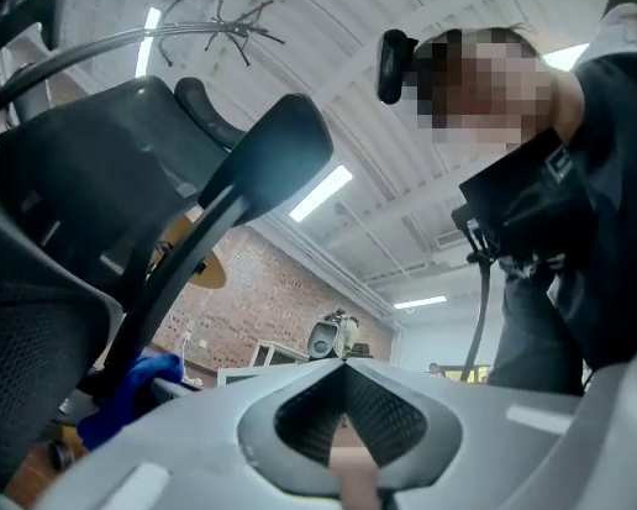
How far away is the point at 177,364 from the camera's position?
156mm

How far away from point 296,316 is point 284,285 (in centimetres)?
60.5

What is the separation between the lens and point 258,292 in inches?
116.99

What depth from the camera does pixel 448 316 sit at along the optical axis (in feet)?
12.521

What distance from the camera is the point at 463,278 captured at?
10.414ft

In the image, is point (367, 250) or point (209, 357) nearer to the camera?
point (209, 357)

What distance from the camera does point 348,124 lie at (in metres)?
2.068

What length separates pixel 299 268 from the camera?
144.88 inches

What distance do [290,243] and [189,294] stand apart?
1974 mm

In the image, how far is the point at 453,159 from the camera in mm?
1939

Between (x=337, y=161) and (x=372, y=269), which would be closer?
(x=337, y=161)

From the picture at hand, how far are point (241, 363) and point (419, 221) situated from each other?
356.5 cm

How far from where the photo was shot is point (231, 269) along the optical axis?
2794 mm

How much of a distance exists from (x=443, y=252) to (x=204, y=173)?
10.939 ft

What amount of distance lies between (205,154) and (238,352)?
8.940 feet

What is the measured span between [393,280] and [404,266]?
45.1 centimetres

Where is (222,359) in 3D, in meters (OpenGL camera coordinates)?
(-1.365, -1.437, -2.256)

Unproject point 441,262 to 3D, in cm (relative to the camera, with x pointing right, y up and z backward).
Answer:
(222.0, -11.8, -293.8)

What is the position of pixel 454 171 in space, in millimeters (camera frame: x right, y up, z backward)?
(1783, 1157, -1984)

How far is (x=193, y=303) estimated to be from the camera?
2.278 m

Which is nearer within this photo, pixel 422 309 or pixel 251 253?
pixel 251 253

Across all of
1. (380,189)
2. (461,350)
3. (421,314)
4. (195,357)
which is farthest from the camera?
(421,314)

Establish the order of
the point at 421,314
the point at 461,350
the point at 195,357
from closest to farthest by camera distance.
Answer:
the point at 195,357 < the point at 461,350 < the point at 421,314
